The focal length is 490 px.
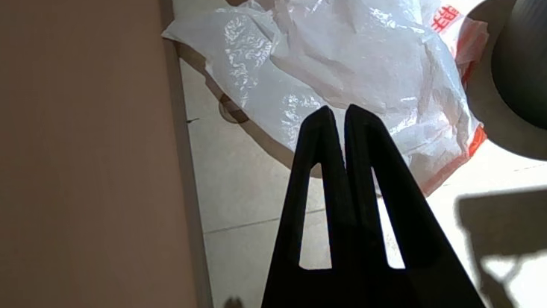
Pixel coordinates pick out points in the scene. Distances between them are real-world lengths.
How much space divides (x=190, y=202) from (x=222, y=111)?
0.516 ft

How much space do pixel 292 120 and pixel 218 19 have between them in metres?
0.19

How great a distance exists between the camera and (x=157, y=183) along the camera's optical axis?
0.57m

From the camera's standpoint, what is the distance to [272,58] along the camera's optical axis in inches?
26.15

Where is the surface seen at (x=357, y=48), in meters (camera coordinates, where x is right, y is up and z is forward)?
(0.096, 0.123, 0.571)

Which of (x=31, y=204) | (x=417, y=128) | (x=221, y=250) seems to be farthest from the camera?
(x=221, y=250)

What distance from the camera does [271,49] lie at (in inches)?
26.00

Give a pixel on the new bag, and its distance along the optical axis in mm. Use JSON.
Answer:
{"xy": [334, 41], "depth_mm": 587}

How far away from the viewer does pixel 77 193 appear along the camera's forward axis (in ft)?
1.26

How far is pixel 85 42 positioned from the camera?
17.67 inches

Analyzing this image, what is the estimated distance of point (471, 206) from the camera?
2.244ft

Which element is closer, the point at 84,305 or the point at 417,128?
the point at 84,305

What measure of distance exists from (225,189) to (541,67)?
44.7cm

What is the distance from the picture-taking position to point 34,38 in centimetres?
37.4

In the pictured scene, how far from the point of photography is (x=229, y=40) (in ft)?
2.29

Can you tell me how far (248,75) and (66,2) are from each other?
11.88 inches

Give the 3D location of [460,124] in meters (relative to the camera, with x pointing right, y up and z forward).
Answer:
(0.207, 0.032, 0.541)

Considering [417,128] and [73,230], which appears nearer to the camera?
[73,230]
